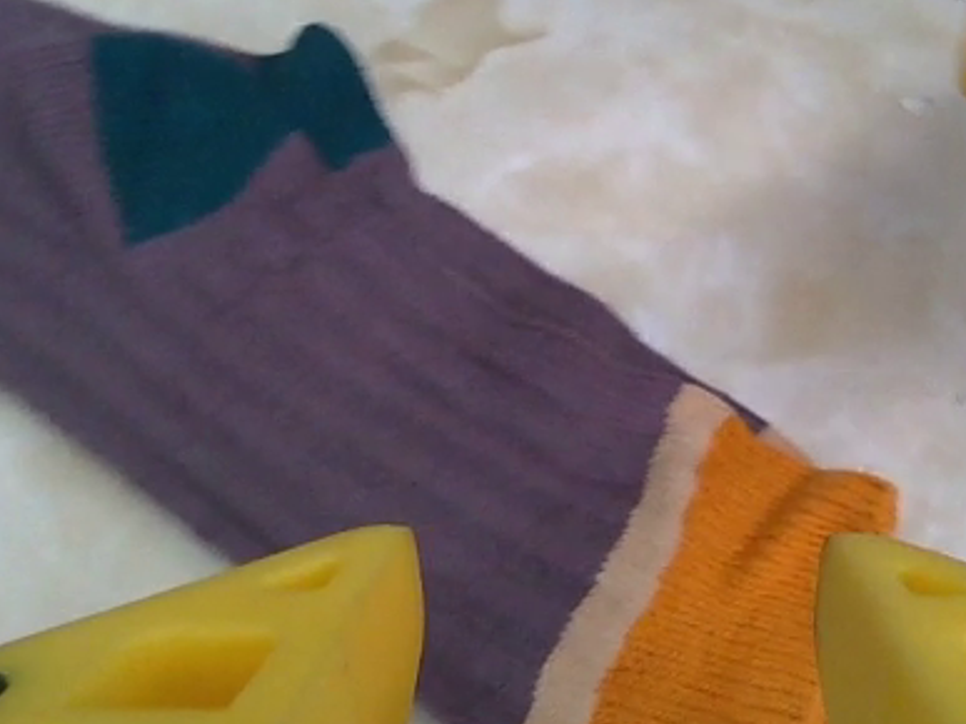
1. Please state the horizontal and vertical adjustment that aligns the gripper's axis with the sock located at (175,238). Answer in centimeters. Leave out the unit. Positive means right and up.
(-9.3, -2.1)
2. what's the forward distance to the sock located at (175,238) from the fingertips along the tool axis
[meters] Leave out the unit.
0.112
